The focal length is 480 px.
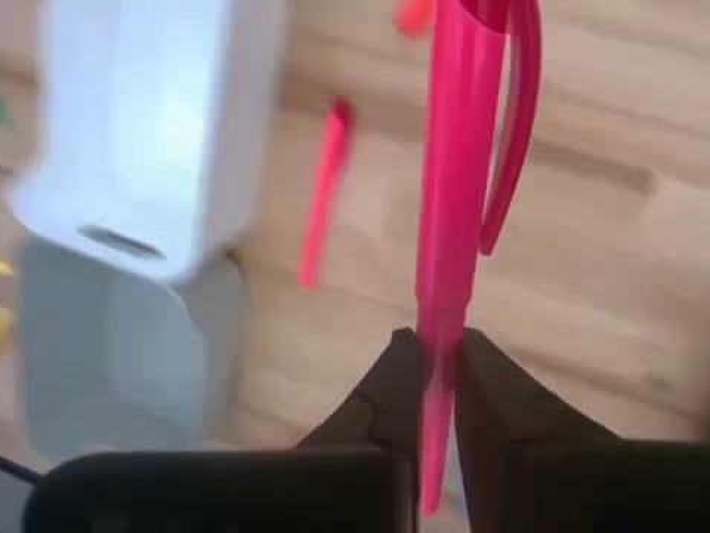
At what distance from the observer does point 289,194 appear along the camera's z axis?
0.350 meters

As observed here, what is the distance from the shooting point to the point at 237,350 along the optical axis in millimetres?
403

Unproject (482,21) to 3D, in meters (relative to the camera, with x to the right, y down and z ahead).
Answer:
(0.021, -0.040, 0.078)

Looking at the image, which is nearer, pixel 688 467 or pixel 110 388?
pixel 688 467

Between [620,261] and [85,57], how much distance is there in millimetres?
377

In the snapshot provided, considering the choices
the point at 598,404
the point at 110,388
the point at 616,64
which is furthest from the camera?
the point at 110,388

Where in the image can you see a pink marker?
(454, 209)

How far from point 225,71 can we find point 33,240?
0.641 ft

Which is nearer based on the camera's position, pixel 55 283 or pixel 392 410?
pixel 392 410

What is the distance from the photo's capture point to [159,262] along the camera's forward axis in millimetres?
318

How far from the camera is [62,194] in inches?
13.73

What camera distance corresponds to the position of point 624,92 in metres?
0.263

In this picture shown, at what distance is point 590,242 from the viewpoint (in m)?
0.293

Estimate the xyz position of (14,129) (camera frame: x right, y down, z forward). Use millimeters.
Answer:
(-278, -112, 413)

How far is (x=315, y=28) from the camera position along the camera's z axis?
31.0 cm

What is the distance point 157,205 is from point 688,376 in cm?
40.1

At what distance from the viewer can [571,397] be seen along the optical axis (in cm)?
32.7

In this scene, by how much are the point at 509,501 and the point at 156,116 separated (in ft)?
1.223
